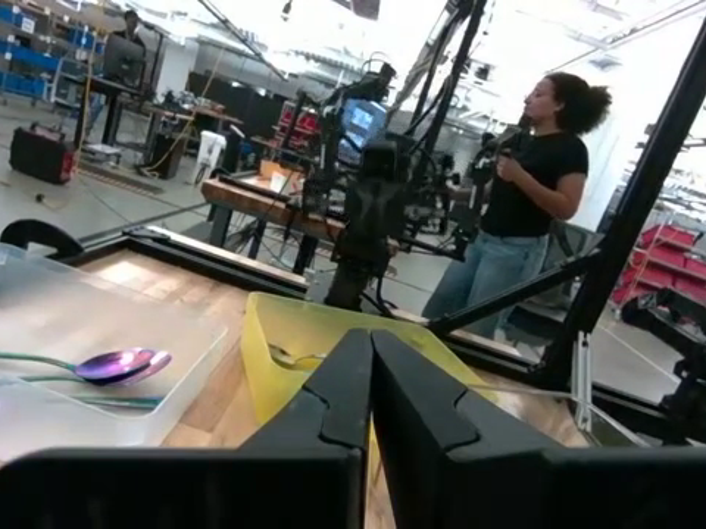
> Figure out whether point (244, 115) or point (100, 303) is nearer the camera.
point (100, 303)
